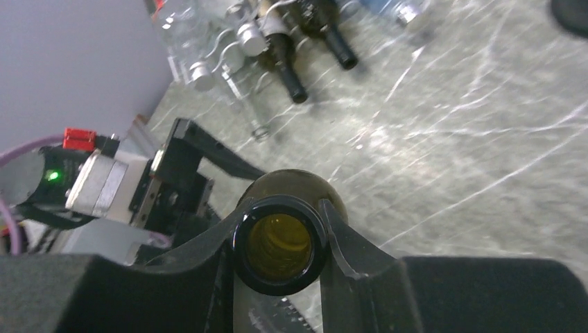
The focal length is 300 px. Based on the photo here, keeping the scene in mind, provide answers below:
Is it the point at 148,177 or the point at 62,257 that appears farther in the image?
the point at 148,177

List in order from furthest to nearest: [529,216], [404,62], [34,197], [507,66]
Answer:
[404,62], [507,66], [529,216], [34,197]

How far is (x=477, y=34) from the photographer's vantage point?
0.407 m

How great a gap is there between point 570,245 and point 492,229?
0.071 m

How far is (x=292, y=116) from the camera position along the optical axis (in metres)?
0.535

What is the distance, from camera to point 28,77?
591 mm

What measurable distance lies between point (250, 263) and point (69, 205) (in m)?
0.189

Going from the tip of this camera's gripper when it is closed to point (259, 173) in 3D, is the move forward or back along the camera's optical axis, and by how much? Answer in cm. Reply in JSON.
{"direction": "forward", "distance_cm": 16.8}

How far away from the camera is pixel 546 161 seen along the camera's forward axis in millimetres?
342

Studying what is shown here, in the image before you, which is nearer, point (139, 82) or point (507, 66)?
point (507, 66)

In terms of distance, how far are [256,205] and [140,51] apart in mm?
756

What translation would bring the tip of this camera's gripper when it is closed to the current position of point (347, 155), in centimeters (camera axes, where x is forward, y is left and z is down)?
(31.9, -8.1, -3.3)

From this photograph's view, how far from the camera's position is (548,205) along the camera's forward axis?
33.3cm

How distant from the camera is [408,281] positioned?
0.105 ft

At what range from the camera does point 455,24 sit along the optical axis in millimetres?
425

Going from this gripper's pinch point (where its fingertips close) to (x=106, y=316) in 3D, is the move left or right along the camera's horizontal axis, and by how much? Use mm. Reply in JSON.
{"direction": "left", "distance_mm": 18}

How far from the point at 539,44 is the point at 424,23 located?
5.86 inches

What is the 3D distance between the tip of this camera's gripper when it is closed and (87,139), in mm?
168

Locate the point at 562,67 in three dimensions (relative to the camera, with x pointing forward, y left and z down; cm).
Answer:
(35.2, -31.2, -11.5)

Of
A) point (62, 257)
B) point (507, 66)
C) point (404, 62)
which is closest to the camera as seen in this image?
point (62, 257)

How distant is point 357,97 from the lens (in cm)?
48.0

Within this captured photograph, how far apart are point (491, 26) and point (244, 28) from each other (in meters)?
0.333

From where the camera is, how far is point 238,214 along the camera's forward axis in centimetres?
11.2

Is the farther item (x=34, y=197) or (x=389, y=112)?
(x=389, y=112)

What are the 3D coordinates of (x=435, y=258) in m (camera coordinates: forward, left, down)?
(0.034, -0.016, 0.011)

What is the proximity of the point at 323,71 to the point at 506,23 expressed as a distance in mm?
266

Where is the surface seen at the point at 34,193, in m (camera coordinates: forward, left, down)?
(0.241, 0.215, 0.023)
